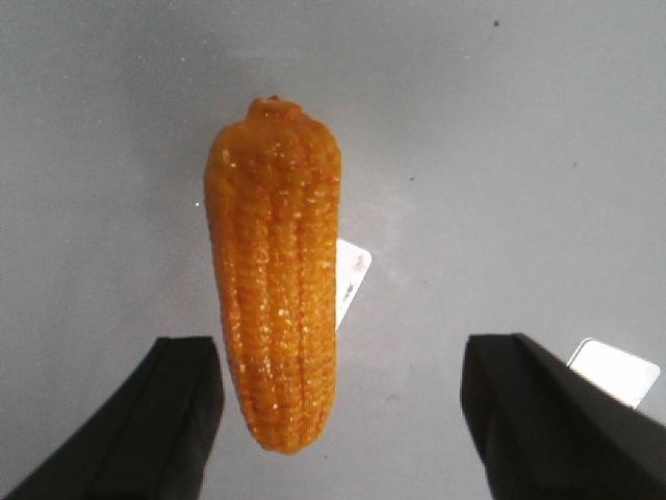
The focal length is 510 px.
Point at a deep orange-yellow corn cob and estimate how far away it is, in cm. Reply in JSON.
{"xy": [272, 177], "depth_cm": 15.3}
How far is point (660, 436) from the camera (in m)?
0.073
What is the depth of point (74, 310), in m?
0.204
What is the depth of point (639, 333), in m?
0.234
